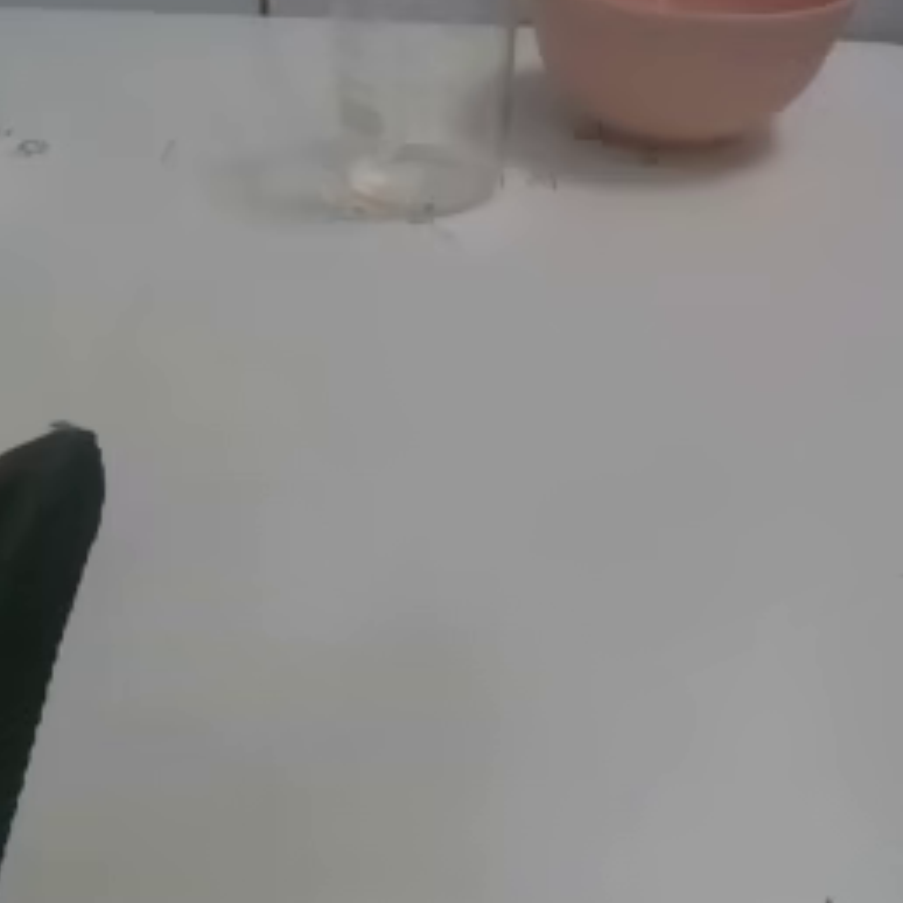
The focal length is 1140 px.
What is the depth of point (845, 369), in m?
0.396
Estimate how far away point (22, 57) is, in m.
0.602
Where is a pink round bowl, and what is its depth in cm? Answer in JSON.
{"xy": [708, 47], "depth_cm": 46.2}
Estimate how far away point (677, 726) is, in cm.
27.8
